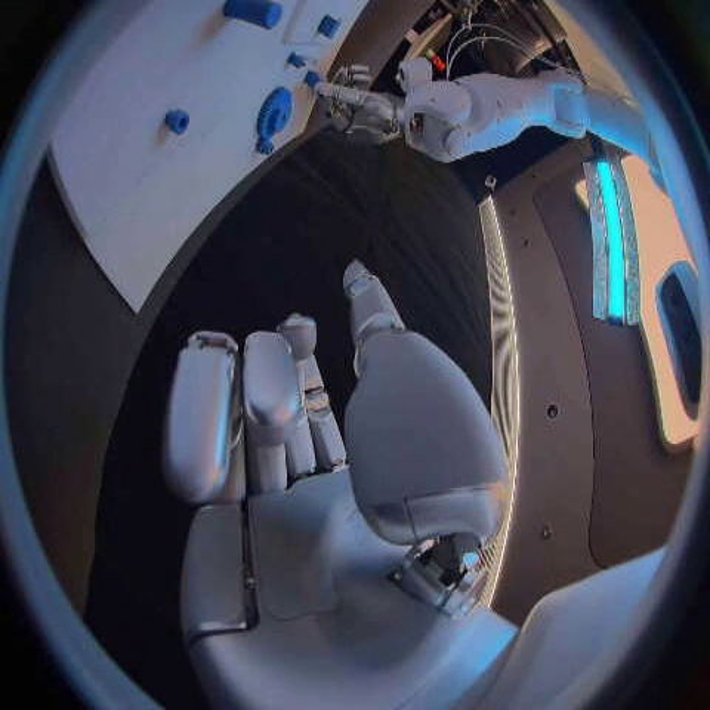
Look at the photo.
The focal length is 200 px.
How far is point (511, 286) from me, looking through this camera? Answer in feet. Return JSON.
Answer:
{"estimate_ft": 5.0}
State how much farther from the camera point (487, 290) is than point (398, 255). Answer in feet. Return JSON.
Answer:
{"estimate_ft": 2.0}
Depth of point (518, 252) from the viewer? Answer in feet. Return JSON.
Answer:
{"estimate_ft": 4.9}
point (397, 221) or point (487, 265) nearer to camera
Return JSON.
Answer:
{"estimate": "point (397, 221)"}
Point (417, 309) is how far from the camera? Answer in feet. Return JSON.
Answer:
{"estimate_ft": 3.2}
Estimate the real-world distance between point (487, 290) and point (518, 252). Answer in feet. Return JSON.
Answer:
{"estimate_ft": 1.9}
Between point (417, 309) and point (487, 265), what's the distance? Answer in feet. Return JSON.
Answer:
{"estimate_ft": 4.8}
